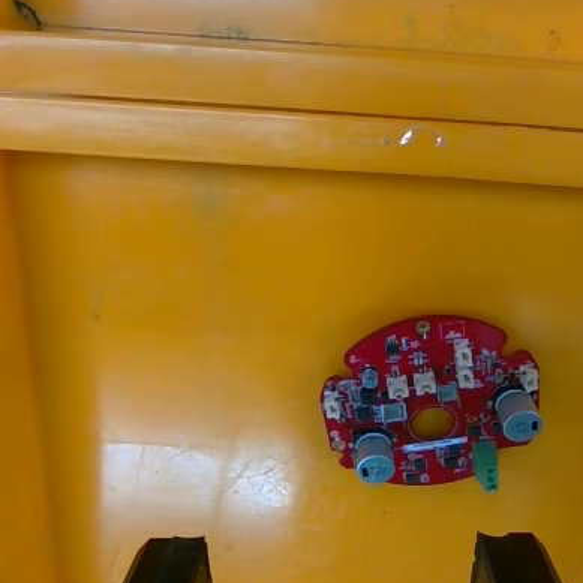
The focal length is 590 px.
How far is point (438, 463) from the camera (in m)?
0.267
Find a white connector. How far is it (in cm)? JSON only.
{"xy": [396, 388], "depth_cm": 24.5}
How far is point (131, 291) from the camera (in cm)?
24.5
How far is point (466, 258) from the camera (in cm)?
24.0
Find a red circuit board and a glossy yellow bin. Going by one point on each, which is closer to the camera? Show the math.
Red circuit board: at (465, 366), depth ≈ 23.9 cm
Glossy yellow bin: at (210, 92), depth ≈ 15.7 cm
Comparison: 15.7 < 23.9
Closer to the camera: glossy yellow bin
